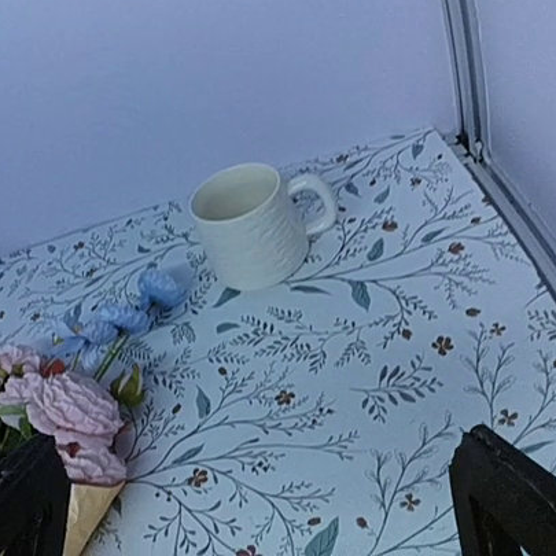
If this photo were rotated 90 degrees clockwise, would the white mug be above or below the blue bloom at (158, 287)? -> Below.
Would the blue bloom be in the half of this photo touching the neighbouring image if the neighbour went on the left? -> Yes.
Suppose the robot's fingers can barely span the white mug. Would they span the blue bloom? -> Yes.
